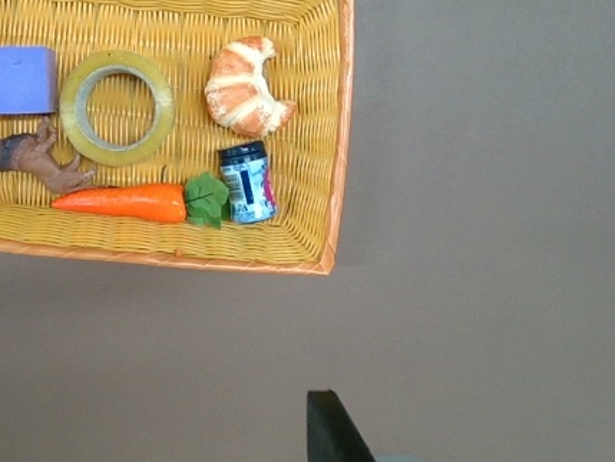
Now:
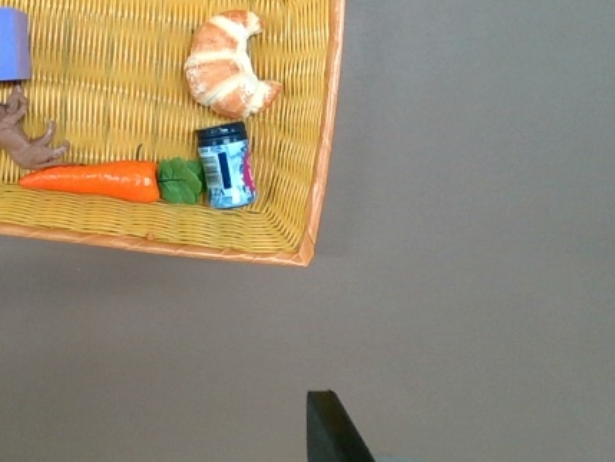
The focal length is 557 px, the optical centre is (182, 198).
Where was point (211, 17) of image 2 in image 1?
[228, 44]
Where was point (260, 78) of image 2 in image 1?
[276, 98]
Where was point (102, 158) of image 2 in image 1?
[129, 180]
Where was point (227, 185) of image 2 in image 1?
[249, 201]
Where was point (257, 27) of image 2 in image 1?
[271, 52]
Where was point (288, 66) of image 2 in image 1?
[302, 86]
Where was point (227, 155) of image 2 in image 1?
[248, 173]
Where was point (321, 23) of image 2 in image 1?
[332, 45]
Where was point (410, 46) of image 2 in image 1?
[416, 63]
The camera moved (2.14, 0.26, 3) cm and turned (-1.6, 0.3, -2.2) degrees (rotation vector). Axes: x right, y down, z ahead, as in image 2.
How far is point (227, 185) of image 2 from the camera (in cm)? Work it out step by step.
Match in image 1: (249, 201)
Lens distortion: small
Without the rotation = (249, 201) rotated by (1.6, -0.3, 2.2) degrees = (246, 188)
Shift in x = 246 - 227 = 19 px
Pixels from centre = 246 - 182 = 64 px
Depth = (focal length * move right - pixels from centre * move ahead) / shift = (557 * 2.14 - 64 * 3) / 19 = (1191.98 - 192) / 19 = 999.98 / 19 = 52.6 cm
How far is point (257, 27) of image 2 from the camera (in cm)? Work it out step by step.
Match in image 1: (271, 52)
Lens distortion: small
Without the rotation = (271, 52) rotated by (1.6, -0.3, 2.2) degrees = (275, 39)
Shift in x = 275 - 257 = 18 px
Pixels from centre = 275 - 182 = 93 px
Depth = (focal length * move right - pixels from centre * move ahead) / shift = (557 * 2.14 - 93 * 3) / 18 = (1191.98 - 279) / 18 = 912.98 / 18 = 50.7 cm
